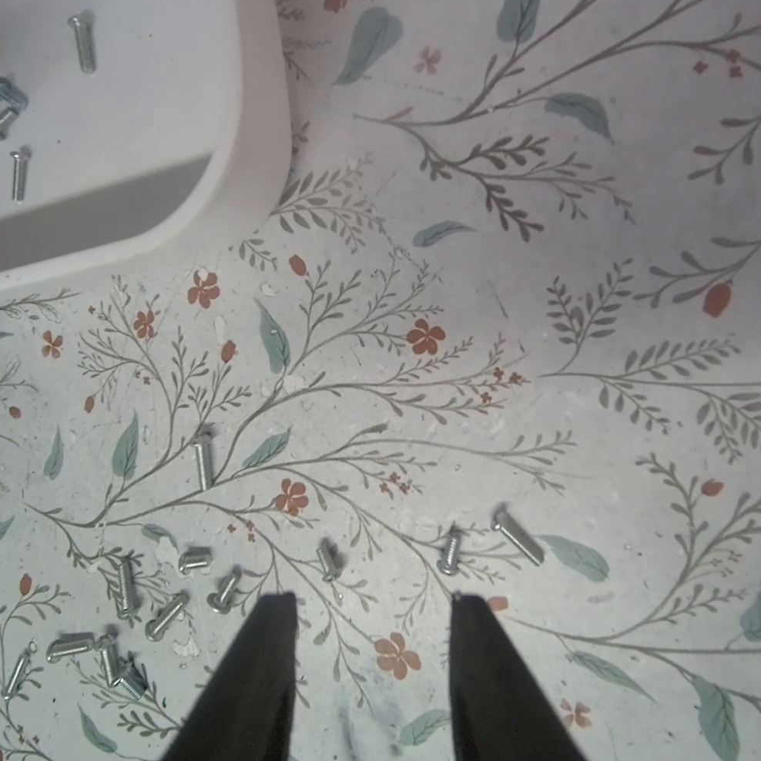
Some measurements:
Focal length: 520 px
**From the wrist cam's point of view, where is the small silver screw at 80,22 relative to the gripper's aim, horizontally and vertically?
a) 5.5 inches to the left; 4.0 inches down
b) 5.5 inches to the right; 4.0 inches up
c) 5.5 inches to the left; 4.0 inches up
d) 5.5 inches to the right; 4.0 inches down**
c

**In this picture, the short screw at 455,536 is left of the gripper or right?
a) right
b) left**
a

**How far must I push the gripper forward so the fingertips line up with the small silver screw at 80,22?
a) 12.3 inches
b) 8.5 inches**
b

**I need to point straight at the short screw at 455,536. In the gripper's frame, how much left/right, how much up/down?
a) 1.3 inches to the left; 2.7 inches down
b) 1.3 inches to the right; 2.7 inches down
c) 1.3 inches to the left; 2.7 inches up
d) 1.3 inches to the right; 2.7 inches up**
b

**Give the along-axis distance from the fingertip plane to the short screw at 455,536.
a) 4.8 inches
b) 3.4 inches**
b

